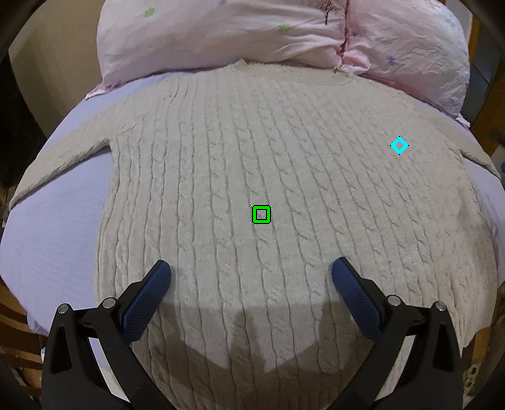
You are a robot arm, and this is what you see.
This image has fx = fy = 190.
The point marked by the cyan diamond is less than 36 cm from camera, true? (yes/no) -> Yes.
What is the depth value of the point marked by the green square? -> About 12.2 cm from the camera.
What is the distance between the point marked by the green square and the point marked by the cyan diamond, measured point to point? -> That's roughly 18.3 cm.
